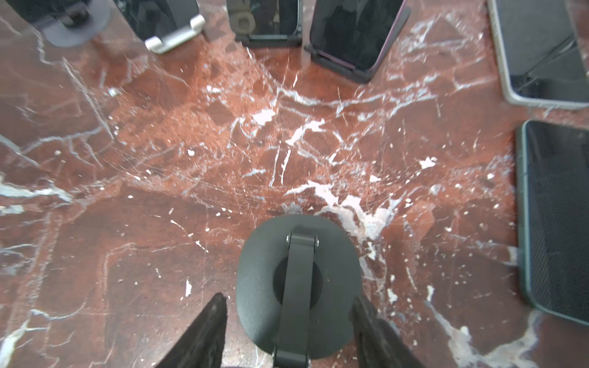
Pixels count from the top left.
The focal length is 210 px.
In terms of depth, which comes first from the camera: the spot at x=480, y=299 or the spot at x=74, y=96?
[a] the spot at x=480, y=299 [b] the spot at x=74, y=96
a
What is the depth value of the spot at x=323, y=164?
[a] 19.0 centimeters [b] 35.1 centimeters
a
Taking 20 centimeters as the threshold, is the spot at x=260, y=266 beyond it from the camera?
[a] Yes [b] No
b
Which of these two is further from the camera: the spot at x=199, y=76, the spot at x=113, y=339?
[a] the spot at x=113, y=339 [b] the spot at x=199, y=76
b
